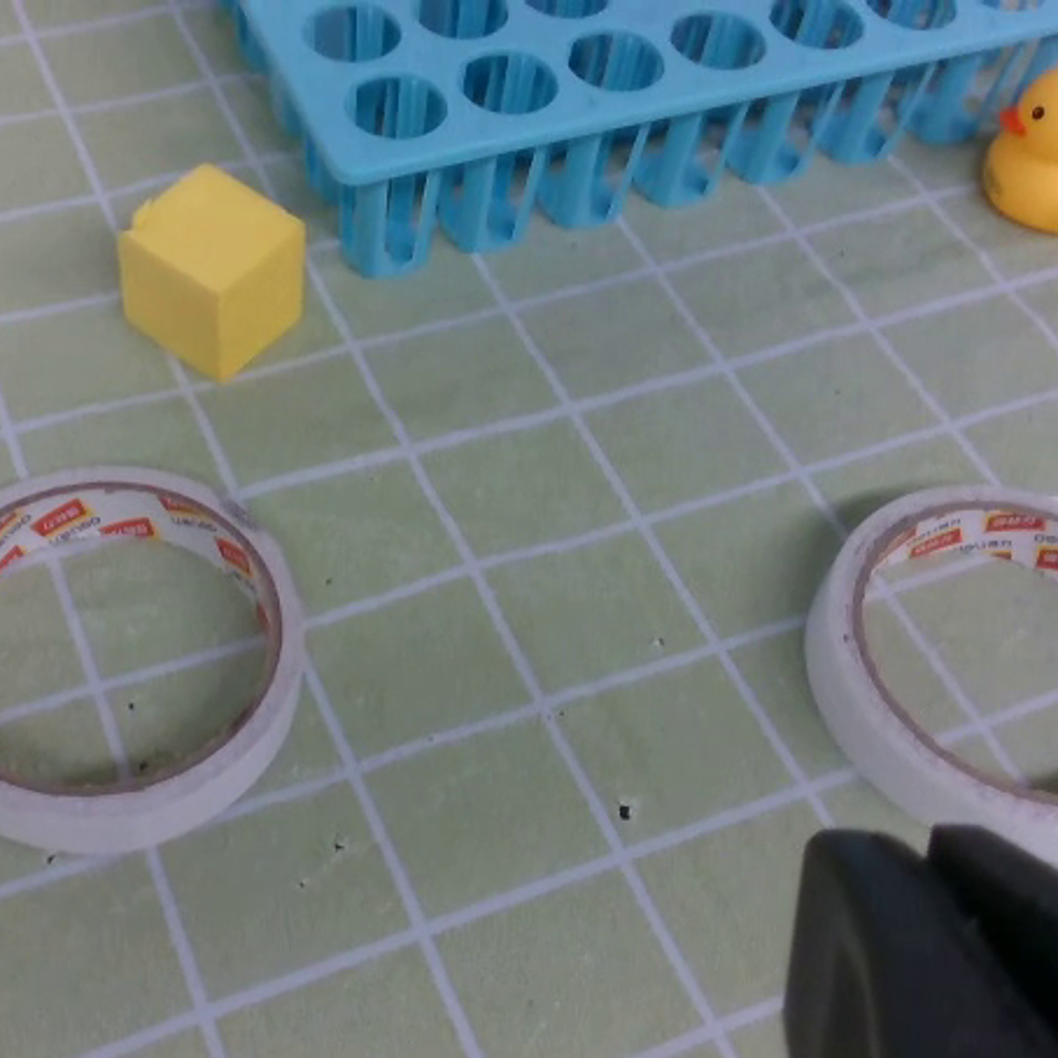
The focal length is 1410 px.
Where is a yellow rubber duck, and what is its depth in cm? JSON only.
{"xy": [1047, 175], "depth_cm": 46.7}
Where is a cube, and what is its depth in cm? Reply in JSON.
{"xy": [208, 255], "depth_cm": 39.6}
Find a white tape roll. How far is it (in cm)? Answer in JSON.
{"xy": [73, 506], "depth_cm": 37.0}
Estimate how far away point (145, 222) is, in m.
0.402
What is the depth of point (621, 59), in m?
0.443
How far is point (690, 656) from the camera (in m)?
0.371
